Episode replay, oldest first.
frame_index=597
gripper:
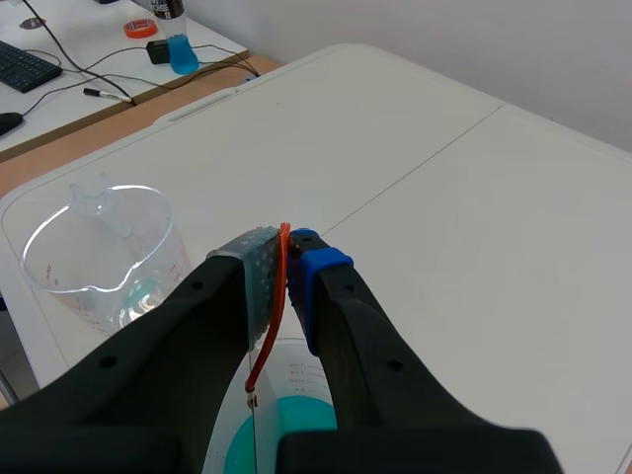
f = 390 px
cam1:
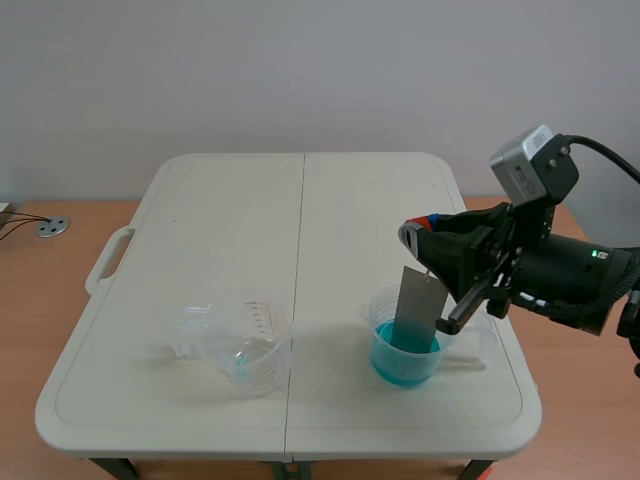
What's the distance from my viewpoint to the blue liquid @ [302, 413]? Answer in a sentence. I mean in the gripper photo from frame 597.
In camera coordinates, the blue liquid @ [302, 413] has a depth of 0.233 m.

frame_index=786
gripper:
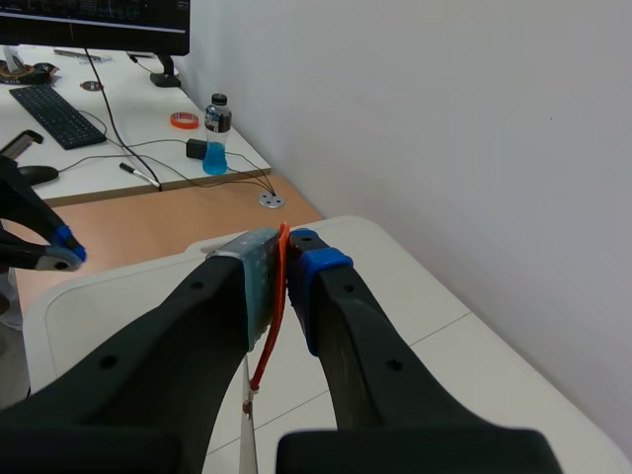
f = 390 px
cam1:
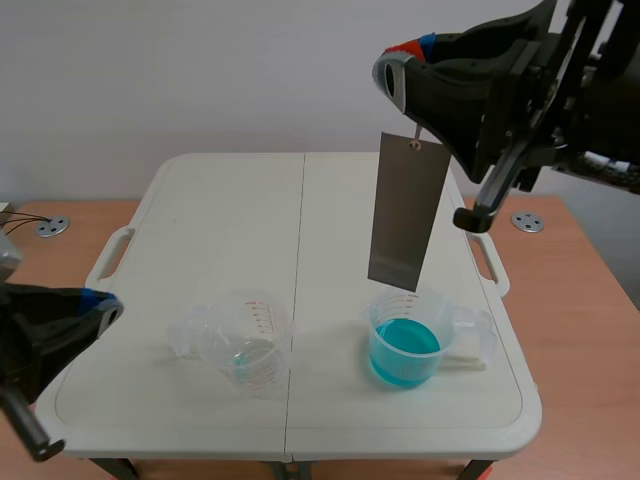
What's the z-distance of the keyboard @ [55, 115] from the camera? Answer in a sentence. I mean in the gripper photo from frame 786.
From where the picture was taken, the keyboard @ [55, 115] is about 1.122 m away.

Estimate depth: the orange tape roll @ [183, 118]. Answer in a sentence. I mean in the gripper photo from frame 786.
The orange tape roll @ [183, 118] lies at roughly 1.294 m from the camera.

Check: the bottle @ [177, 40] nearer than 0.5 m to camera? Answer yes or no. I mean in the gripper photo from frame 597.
no

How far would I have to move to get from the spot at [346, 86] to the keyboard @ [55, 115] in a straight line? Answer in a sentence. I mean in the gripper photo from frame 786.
As the crow flies, the spot at [346, 86] to the keyboard @ [55, 115] is 0.872 m.

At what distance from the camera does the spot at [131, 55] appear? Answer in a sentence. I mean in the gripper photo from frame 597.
The range from the camera to the spot at [131, 55] is 1.036 m.

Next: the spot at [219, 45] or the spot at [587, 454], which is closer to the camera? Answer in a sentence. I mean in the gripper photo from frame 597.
In the comparison between the spot at [219, 45] and the spot at [587, 454], the closer to the camera is the spot at [587, 454].

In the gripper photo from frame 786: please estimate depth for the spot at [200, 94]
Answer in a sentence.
The image puts the spot at [200, 94] at a depth of 1.533 m.

